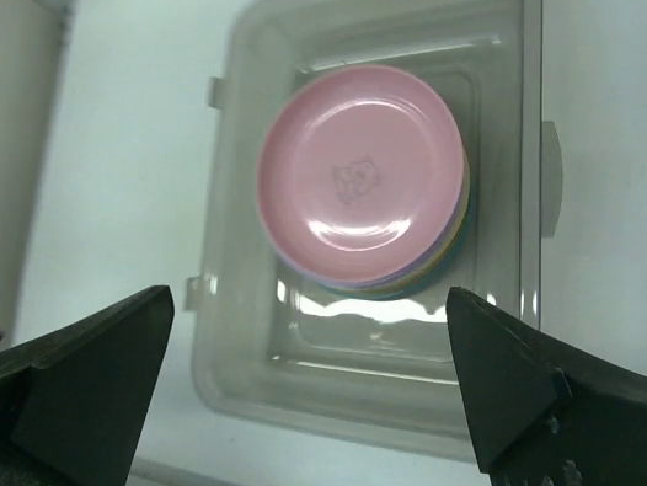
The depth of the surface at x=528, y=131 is 37 cm.
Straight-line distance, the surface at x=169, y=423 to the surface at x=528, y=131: 50 cm.
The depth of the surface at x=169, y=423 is 57 cm.
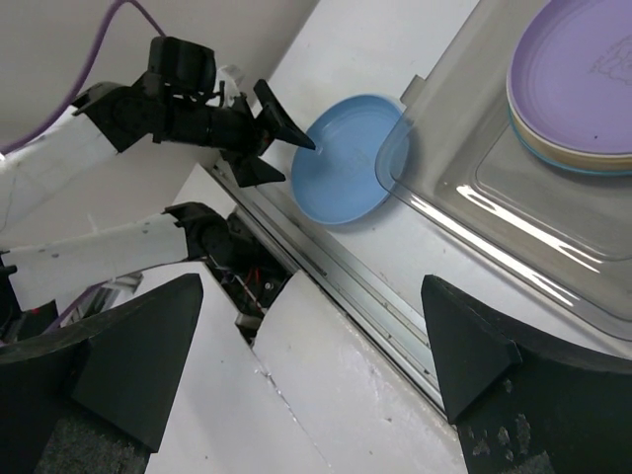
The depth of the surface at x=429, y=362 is 44 cm.
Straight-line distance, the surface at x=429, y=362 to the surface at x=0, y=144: 70 cm.
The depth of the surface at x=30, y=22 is 55 cm.
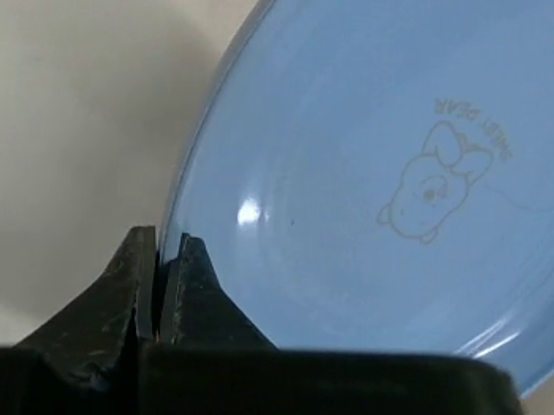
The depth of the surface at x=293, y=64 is 14 cm.
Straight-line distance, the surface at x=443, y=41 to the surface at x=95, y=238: 25 cm.
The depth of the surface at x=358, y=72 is 16 cm.
